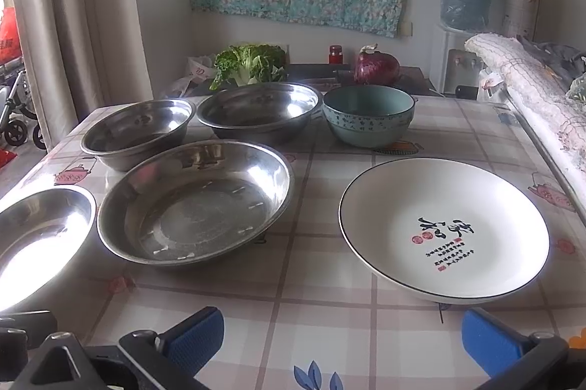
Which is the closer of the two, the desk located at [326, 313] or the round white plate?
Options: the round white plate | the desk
the desk
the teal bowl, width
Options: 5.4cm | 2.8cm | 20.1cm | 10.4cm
10.4cm
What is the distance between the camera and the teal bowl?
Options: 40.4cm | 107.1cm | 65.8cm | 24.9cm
40.4cm
